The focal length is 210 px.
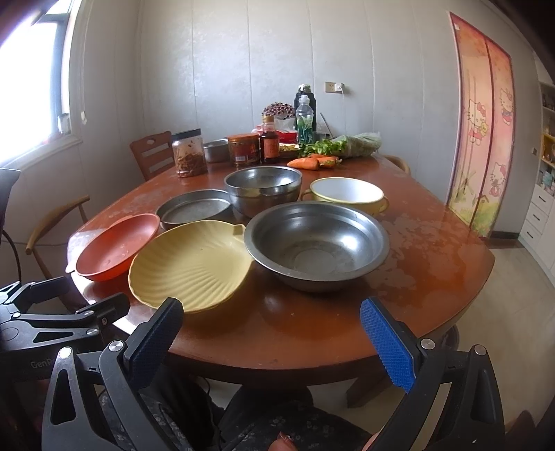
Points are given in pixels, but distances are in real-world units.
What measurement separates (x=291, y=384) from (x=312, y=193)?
0.242m

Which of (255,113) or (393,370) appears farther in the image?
(255,113)

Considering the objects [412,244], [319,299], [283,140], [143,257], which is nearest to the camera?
[319,299]

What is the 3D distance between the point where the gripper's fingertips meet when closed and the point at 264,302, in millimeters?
69

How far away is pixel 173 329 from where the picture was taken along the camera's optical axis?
3.61 inches

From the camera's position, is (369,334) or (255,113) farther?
(255,113)

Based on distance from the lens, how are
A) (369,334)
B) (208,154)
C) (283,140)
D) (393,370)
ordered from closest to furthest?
1. (393,370)
2. (369,334)
3. (208,154)
4. (283,140)

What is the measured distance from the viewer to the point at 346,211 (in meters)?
0.251

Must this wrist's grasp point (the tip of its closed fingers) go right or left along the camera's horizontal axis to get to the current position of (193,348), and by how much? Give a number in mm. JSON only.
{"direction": "left", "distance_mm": 67}

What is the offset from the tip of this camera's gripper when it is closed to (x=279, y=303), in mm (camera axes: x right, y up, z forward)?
(4, -24, 61)

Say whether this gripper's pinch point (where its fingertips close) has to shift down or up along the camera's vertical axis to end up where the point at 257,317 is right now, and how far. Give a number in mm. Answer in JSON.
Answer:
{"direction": "down", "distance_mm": 34}

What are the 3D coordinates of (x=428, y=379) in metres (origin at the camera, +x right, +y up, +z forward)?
(0.050, -0.046, 0.043)

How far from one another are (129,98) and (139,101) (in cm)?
11.1

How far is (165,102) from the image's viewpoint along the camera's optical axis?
1188mm

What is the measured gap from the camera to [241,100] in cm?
117.9

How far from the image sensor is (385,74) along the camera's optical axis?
0.946 m

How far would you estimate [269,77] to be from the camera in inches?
42.37

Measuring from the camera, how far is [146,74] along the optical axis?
1.043 meters

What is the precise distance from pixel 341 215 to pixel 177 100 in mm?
1529

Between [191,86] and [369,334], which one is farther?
[191,86]

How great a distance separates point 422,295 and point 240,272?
0.638ft

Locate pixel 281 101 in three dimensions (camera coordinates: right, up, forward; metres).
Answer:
(0.049, 0.860, 1.160)

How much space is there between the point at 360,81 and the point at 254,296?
144.3 cm

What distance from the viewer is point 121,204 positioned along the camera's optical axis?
1.503 feet

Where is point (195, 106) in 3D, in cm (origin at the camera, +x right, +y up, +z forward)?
(-54.3, 90.2, 121.2)

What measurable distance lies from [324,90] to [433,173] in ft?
3.359

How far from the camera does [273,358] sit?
0.143 metres
